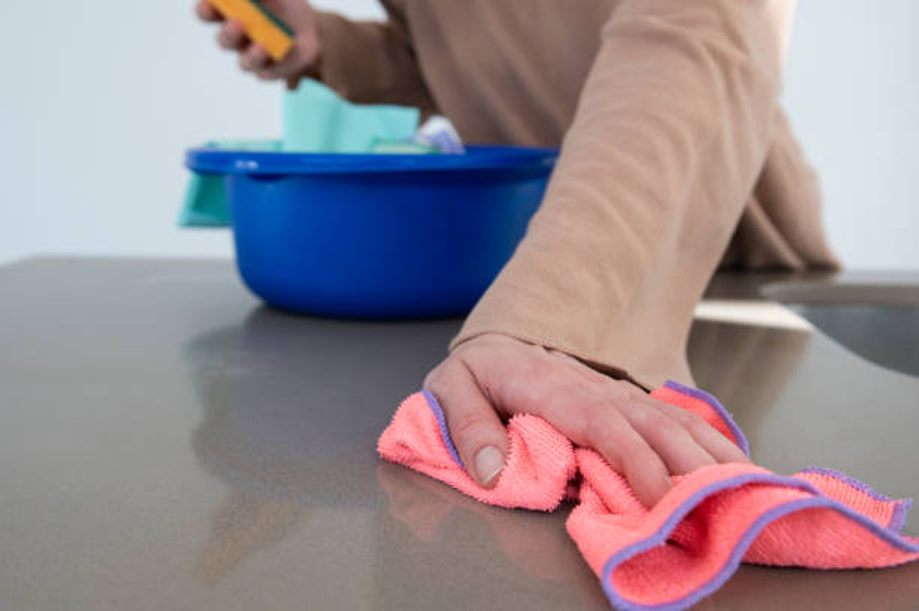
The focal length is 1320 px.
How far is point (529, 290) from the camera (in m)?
0.941
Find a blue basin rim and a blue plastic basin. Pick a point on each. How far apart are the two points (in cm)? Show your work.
Blue basin rim: at (365, 161), depth ≈ 115.9 cm
Blue plastic basin: at (376, 225), depth ≈ 120.9 cm
Offset in the image plane ≈ 5.4 cm
Depth offset = 120.9 - 115.9 = 5.0 cm
Straight-line distance = √(offset in the image plane² + depth offset²) = √(5.4² + 5.0²) = 7.4 cm
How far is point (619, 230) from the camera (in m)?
0.987
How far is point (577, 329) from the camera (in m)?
0.939
